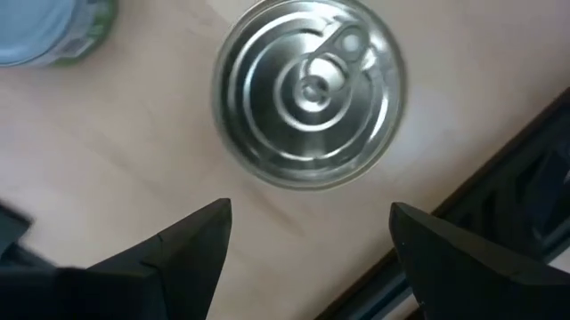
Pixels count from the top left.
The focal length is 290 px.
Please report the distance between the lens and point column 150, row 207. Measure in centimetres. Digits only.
18.0

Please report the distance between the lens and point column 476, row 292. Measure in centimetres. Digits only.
6.5

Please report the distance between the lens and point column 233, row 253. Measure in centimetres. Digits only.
19.4

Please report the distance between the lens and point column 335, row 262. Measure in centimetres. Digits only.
20.2

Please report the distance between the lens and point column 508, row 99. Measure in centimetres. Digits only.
17.5

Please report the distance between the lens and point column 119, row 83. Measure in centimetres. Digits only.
15.7

